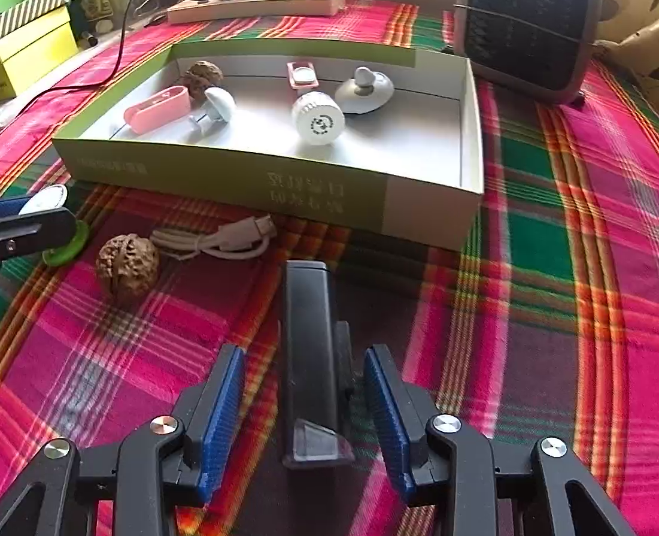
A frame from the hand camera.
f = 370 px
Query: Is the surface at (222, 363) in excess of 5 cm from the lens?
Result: Yes
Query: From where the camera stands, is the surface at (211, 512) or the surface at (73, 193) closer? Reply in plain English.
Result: Of the surface at (73, 193) and the surface at (211, 512), the one nearer the lens is the surface at (211, 512).
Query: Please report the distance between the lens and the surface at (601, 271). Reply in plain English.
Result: Looking through the camera, the surface at (601, 271) is about 15.0 cm away.
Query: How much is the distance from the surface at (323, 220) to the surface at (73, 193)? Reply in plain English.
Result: The direct distance between the surface at (323, 220) and the surface at (73, 193) works out to 16.4 cm.
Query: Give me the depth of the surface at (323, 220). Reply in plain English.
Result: The distance between the lens and the surface at (323, 220) is 16.5 cm.
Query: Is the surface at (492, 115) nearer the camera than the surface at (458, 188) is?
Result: No
